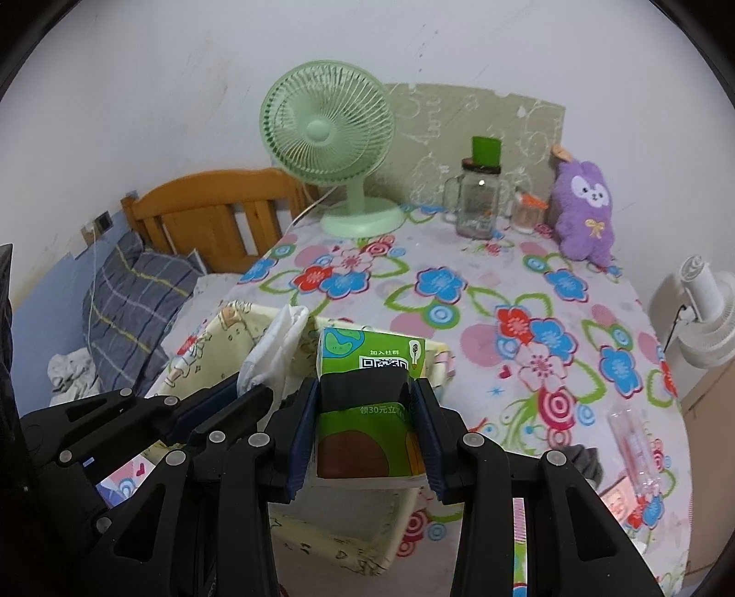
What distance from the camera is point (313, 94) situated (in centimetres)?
30.6

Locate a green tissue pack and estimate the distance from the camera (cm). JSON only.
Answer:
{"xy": [367, 362], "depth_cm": 11.8}

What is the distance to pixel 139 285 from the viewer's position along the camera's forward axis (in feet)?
2.408

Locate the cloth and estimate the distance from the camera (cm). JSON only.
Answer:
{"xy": [275, 349], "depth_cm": 16.2}

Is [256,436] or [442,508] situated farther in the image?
[442,508]

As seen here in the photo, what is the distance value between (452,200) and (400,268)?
0.275m

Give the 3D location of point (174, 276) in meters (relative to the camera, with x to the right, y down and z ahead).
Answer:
(-0.626, -0.127, 0.770)

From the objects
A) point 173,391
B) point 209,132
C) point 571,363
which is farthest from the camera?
point 209,132

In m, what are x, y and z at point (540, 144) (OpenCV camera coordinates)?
(0.361, -0.350, 0.420)

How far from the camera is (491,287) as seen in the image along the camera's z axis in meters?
0.378

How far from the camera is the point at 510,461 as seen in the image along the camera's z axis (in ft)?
0.230

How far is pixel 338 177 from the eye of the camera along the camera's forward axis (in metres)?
0.421

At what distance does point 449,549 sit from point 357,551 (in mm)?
104

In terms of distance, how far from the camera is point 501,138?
446 mm

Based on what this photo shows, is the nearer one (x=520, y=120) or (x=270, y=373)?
(x=270, y=373)

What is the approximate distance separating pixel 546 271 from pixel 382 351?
415 mm

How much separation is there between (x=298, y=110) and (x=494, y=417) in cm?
46.2

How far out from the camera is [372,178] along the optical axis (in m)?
0.599

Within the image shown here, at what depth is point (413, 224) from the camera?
536 millimetres
